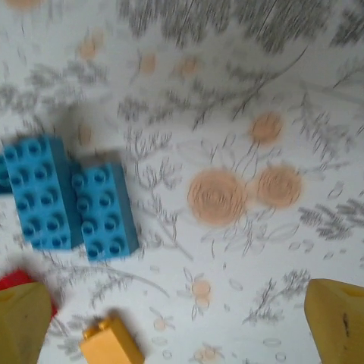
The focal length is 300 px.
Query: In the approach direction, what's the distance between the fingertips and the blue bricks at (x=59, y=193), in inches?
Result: Roughly 3.8 in ahead of the tips.
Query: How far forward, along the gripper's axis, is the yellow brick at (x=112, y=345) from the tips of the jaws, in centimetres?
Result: Close to 7.0 cm.
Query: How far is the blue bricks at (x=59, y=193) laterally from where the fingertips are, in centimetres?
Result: Looks like 7.2 cm to the left.
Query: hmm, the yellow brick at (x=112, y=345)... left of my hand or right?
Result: The answer is left.
